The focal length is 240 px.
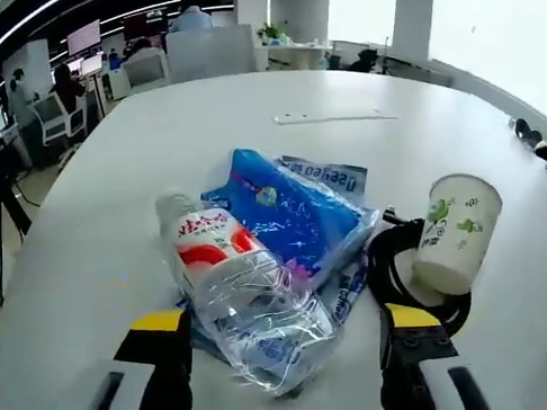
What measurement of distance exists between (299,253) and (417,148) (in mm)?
335

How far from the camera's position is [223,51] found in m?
0.981

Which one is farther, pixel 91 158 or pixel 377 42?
pixel 377 42

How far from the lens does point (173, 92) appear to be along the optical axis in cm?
66.8

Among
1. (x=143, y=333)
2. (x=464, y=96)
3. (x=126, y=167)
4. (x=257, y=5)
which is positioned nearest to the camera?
(x=143, y=333)

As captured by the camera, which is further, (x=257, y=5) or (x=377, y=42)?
(x=257, y=5)

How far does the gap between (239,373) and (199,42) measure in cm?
124.5

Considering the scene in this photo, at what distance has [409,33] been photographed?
1.975 metres

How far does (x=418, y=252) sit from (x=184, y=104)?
1.971 ft

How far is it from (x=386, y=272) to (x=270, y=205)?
10.5 centimetres

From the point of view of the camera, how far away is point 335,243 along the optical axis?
0.513ft

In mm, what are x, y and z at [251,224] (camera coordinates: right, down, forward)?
(-17, 15, 186)

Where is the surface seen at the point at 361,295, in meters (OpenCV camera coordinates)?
(0.067, 0.068, 0.163)

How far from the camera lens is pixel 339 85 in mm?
693

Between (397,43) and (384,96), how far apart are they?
2663 millimetres

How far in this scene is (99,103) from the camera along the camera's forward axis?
2.087 m

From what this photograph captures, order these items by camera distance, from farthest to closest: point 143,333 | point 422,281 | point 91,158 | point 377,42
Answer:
point 377,42, point 91,158, point 422,281, point 143,333

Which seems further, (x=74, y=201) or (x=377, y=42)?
(x=377, y=42)

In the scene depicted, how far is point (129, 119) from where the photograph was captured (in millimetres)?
499

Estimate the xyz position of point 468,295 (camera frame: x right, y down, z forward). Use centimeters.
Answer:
(16.8, 7.7, 14.3)

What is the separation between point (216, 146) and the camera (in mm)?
347

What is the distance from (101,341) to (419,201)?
35.1 cm

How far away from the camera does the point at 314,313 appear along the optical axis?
0.109 meters
